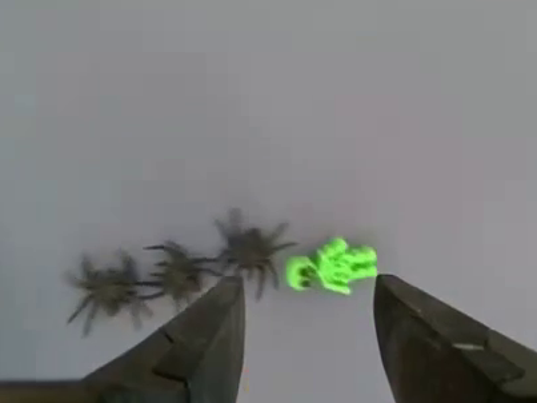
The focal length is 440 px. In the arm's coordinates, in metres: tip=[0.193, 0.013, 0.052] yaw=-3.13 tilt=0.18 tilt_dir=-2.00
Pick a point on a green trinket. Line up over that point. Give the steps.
Green trinket: at (333, 267)
Spot straight below the gripper: (285, 245)
Offset right in the picture ≈ 0.018 m
Offset up in the picture ≈ -0.007 m
Picture right, in the arm's axes = (cos(yaw), sin(yaw)) = (cos(-3.13), sin(-3.13)) = (-1.000, -0.012)
Picture up, in the arm's axes = (-sin(yaw), cos(yaw)) = (0.012, -1.000)
Move = offset right × picture right + offset up × picture up = 0.018 × (-1.000, -0.012) + (-0.007) × (0.012, -1.000) = (-0.018, 0.007) m
Goal = tip + move = (0.193, 0.013) + (-0.018, 0.007) = (0.175, 0.020) m
Length of the move = √((-0.018)² + 0.007²) = 0.019 m
Lined up before moving (within 0.02 m)? 0.019 < 0.02, so yes
